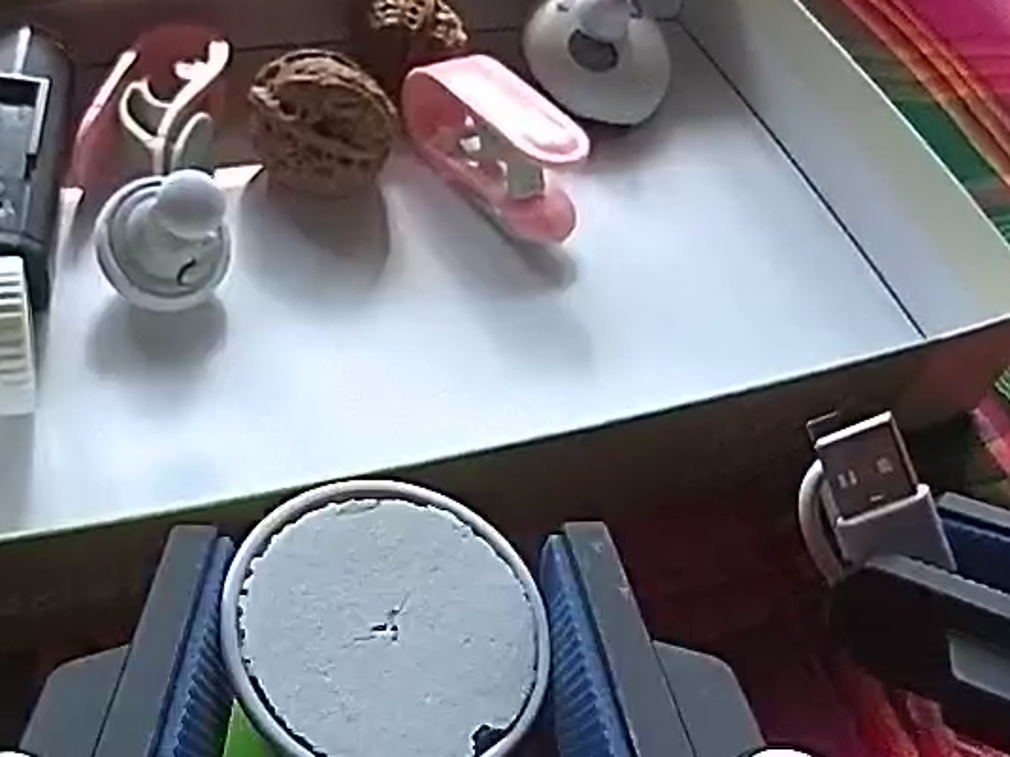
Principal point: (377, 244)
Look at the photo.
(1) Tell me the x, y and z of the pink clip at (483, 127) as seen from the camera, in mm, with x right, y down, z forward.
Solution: (21, -29, 245)
